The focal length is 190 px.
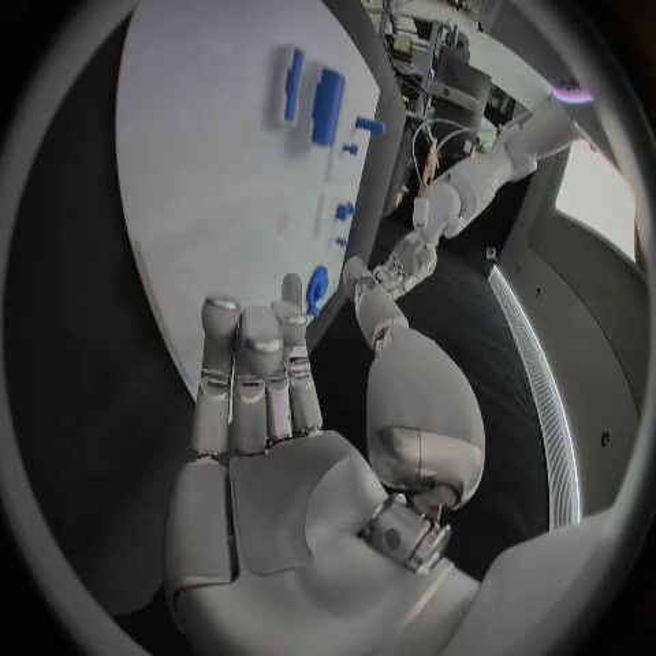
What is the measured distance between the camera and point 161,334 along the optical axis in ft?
0.352

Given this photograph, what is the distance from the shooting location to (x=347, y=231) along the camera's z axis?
0.384 meters

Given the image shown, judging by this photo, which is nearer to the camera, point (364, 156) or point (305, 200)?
point (305, 200)

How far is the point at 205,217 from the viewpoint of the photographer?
0.105 m

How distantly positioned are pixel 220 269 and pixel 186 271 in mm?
32

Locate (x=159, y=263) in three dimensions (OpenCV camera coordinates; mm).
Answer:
(-103, -33, 87)

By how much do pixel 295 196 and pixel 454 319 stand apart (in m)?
1.723

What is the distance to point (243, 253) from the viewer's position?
0.508 ft

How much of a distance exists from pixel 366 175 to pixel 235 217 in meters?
0.362

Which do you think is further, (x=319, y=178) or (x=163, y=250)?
(x=319, y=178)

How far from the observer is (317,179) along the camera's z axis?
0.668 feet

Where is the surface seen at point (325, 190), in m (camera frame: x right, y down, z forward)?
(0.004, -0.153, 0.233)

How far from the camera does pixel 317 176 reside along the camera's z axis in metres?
0.201

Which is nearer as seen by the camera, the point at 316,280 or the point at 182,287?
the point at 182,287

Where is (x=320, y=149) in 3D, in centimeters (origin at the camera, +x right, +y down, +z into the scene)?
(-0.3, -16.6, 17.9)

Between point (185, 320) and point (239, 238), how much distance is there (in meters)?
0.071

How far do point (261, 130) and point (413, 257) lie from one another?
38.5cm

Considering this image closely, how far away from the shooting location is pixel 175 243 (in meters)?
0.093

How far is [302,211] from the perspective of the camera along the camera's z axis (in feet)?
0.684

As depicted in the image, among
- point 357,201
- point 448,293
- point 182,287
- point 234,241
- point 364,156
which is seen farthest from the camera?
point 448,293

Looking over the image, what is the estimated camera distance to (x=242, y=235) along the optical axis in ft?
0.473

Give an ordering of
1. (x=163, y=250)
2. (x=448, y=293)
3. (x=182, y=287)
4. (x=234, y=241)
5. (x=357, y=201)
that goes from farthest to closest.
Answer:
(x=448, y=293), (x=357, y=201), (x=234, y=241), (x=182, y=287), (x=163, y=250)
